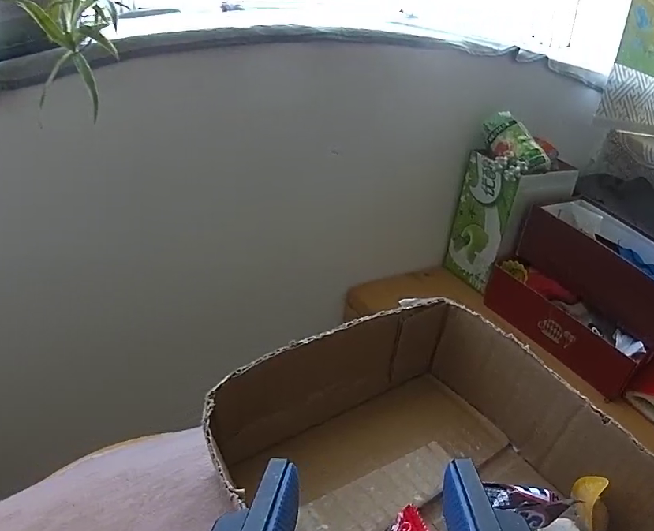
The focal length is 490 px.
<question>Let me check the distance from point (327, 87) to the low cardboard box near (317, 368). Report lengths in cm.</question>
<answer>Approx. 47.8 cm.</answer>
